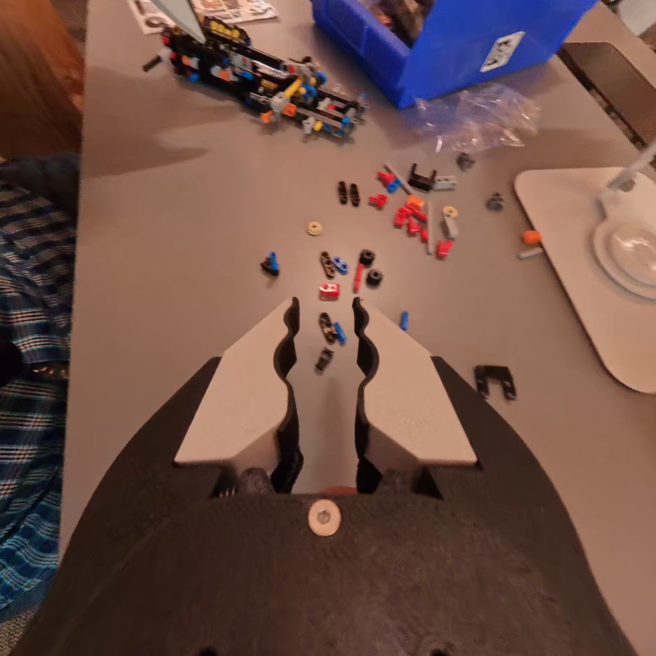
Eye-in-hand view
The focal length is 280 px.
> Range to point <332, 241> in cm? Answer in a sentence.
It's roughly 23.5 centimetres from the lens.
> Is the separation between point <42, 273> and the camera under 10 centimetres?
no
> Point <234, 377> closer than 20 centimetres to the lens?
yes
> How far is point <605, 37> from me, looking through this camera in cm? Answer in a sentence.
The camera is 41.6 centimetres from point <605, 37>.
